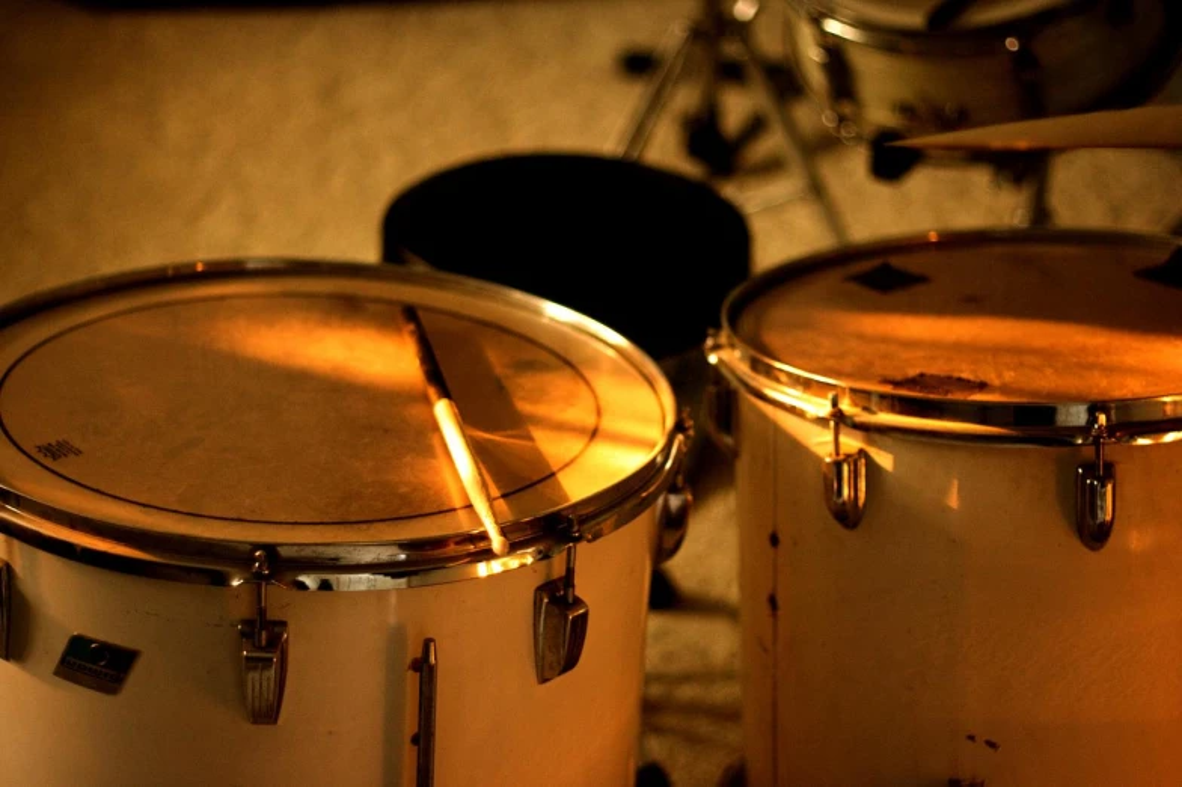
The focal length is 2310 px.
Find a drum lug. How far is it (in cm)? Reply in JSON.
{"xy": [264, 655], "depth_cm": 122.3}
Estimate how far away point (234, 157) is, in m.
3.04
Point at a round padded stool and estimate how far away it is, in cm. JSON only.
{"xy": [590, 252], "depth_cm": 196.0}
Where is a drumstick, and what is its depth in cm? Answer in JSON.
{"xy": [454, 430], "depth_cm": 135.4}
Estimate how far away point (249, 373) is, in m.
1.44
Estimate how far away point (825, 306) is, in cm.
162.1
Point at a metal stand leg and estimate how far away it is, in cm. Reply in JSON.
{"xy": [793, 143], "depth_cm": 262.7}
